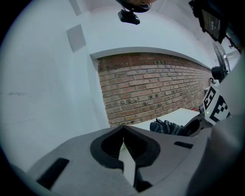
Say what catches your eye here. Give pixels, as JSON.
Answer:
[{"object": "umbrella", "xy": [168, 127]}]

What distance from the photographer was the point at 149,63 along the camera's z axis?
60.9cm

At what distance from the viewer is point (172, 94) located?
63.3 cm

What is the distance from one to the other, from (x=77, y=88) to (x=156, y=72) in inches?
32.82

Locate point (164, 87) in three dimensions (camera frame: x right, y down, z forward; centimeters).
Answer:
(52.0, -12.9, 62.4)

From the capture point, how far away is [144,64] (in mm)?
606

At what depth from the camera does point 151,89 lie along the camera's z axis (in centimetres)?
61.4

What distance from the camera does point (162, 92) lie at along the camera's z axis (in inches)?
24.52

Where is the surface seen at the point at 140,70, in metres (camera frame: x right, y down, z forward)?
(0.194, -0.303, 0.604)

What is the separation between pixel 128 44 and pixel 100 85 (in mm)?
507

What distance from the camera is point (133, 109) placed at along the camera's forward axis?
605 millimetres

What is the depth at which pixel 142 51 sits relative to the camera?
52.8 centimetres

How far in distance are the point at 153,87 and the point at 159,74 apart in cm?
20.6

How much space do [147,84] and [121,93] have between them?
309mm

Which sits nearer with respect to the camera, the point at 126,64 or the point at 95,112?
the point at 95,112

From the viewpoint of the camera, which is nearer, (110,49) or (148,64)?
(110,49)

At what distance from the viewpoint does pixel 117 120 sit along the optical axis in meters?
0.597
